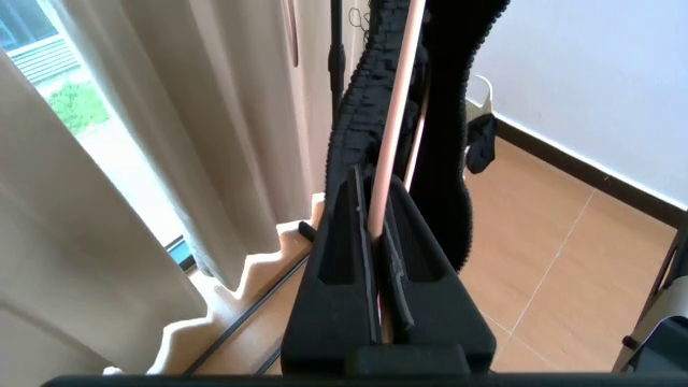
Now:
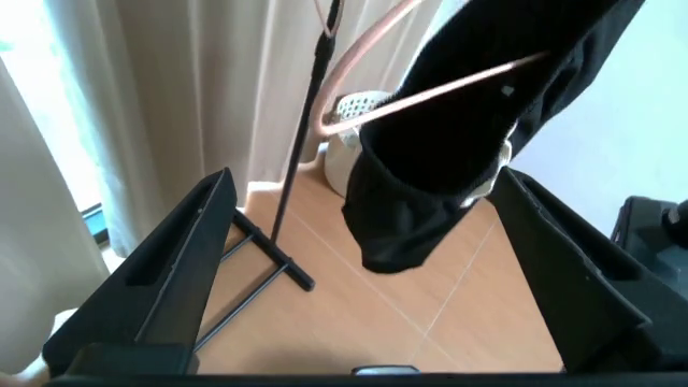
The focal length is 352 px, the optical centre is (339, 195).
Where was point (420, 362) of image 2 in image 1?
[507, 362]
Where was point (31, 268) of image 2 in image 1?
[134, 292]
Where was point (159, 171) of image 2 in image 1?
[221, 199]
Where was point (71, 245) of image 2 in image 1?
[160, 271]
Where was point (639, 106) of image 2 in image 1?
out of view
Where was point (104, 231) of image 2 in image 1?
[190, 257]
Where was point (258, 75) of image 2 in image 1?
[291, 97]
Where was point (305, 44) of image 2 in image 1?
hidden
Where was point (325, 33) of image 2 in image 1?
[334, 47]
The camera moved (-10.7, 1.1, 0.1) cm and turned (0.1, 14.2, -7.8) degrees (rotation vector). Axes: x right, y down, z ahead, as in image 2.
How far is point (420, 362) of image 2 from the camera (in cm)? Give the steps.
Same point in image 1: (507, 362)
Lens distortion: small
With the camera's turn undone = (507, 362) rotated by (-0.1, -14.2, 7.8) degrees = (388, 365)
Shift in x = 388 - 420 = -32 px
Pixels from centre = 388 - 339 = 49 px
Depth = (focal length · move right - pixels from centre · move ahead) / shift = (352 · (-10.7) - 49 · 0.1) / (-32) = (-3766.4 - 4.9) / (-32) = -3771.3 / (-32) = 117.9 cm
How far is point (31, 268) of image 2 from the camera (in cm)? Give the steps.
Same point in image 1: (134, 292)
Lens distortion: small
With the camera's turn undone = (134, 292) rotated by (-0.1, -14.2, 7.8) degrees = (-21, 272)
Shift in x = -21 - 31 = -52 px
Pixels from centre = -21 - 339 = -360 px
Depth = (focal length · move right - pixels from centre · move ahead) / shift = (352 · (-10.7) - (-360) · 0.1) / (-52) = (-3766.4 - (-36)) / (-52) = -3730.4 / (-52) = 71.7 cm
